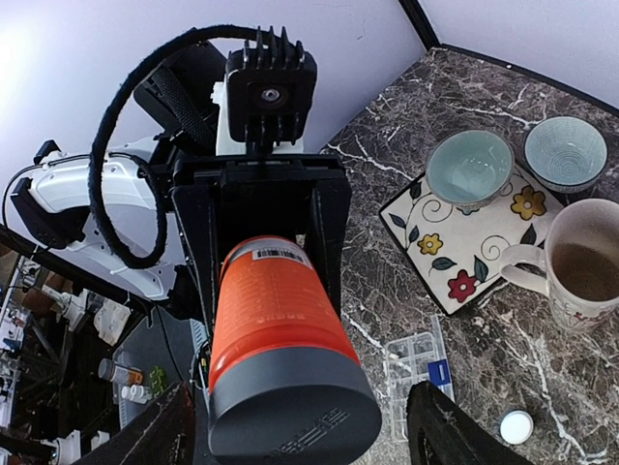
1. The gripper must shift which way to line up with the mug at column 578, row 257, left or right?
Right, judging by the image.
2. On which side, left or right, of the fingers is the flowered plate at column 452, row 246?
Right!
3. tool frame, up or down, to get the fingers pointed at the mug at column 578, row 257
In the gripper's own frame, the vertical direction toward the mug at column 578, row 257 is down.
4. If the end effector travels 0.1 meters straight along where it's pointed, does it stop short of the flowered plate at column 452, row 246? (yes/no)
yes
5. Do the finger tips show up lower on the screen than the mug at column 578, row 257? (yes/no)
Yes.
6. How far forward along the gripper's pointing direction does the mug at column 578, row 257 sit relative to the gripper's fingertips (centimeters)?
Approx. 16.3 centimeters.
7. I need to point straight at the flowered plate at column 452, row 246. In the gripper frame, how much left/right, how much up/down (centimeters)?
Move the gripper 19.8 centimeters right and 10.4 centimeters down.
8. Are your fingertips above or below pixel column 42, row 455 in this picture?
The fingertips appear above pixel column 42, row 455 in the picture.
